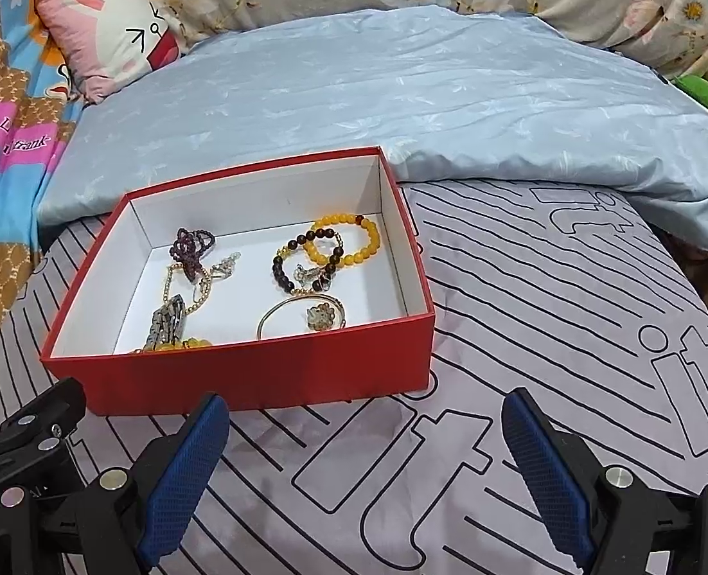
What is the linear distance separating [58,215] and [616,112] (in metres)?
0.773

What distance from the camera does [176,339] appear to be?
26.2cm

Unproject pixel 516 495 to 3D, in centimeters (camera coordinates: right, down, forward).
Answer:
(8.4, 10.8, 17.4)

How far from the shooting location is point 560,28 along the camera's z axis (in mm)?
831

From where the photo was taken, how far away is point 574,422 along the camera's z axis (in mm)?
196

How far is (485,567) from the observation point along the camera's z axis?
0.494ft

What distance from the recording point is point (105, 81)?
27.23 inches

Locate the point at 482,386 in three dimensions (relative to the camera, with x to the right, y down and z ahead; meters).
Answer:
(0.076, 0.058, 0.222)

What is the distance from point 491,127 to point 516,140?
0.035 m

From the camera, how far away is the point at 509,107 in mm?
439

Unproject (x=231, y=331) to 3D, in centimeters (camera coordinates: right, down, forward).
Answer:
(-8.6, 3.0, 27.0)

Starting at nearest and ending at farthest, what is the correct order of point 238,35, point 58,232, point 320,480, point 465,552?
point 465,552
point 320,480
point 58,232
point 238,35

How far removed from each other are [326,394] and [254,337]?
0.243 ft

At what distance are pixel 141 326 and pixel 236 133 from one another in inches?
10.27

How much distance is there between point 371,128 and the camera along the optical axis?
39.9 centimetres

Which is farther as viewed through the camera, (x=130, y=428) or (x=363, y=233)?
(x=363, y=233)

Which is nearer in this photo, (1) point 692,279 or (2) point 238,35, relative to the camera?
(1) point 692,279

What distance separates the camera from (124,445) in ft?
0.689

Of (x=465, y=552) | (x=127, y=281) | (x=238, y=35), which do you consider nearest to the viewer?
(x=465, y=552)

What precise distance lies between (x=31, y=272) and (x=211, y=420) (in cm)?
45.9

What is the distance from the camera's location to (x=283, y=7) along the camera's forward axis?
882mm

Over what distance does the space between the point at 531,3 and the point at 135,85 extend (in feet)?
3.424

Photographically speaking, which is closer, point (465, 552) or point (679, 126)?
point (465, 552)
